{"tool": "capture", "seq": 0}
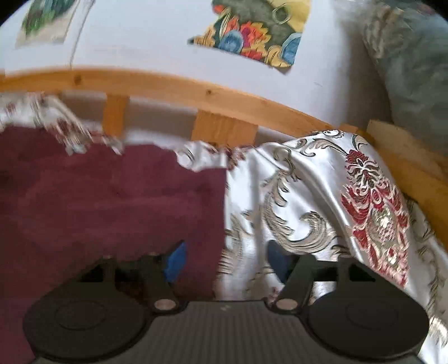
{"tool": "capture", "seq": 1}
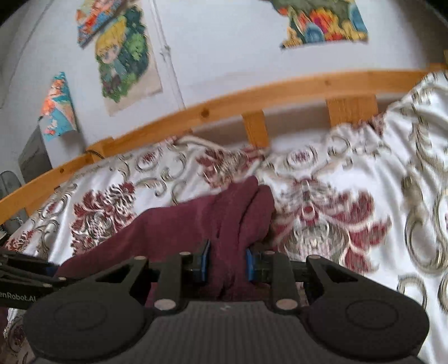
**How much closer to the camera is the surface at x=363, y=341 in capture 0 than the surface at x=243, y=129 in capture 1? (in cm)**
42.3 centimetres.

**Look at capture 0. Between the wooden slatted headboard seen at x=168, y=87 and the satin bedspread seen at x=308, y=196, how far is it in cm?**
Roughly 29.3 centimetres.

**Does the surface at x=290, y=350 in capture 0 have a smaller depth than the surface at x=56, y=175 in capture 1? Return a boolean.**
True

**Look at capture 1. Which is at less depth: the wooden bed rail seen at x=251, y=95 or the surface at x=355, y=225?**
The surface at x=355, y=225.

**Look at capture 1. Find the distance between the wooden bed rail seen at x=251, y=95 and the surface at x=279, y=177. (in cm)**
Roughly 20.2 centimetres.

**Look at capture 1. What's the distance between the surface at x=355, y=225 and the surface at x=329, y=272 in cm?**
Roughly 13.5 centimetres.

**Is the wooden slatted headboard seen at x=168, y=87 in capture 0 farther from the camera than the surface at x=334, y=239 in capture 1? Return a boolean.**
True

